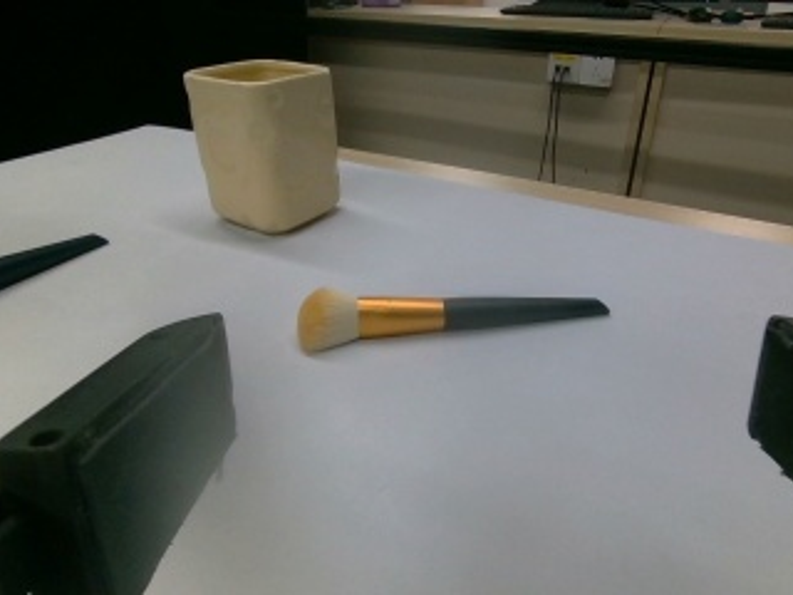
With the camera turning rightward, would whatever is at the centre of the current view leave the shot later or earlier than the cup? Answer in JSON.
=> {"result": "later"}
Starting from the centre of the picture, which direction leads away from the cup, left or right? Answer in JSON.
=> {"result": "right"}
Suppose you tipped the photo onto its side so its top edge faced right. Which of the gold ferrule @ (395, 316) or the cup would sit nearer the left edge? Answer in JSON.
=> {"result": "the gold ferrule"}
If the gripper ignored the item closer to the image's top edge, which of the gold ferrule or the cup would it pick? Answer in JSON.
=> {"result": "the gold ferrule"}
